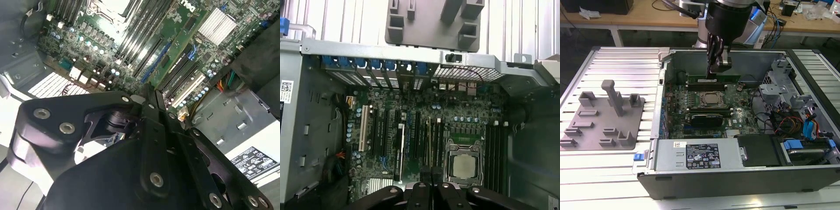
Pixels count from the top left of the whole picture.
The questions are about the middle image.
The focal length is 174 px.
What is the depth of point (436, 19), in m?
0.379
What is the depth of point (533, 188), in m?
0.276
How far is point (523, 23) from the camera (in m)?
0.399
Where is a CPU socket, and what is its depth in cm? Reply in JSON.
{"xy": [464, 166], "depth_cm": 33.5}
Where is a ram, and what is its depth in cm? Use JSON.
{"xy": [429, 144], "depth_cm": 33.4}
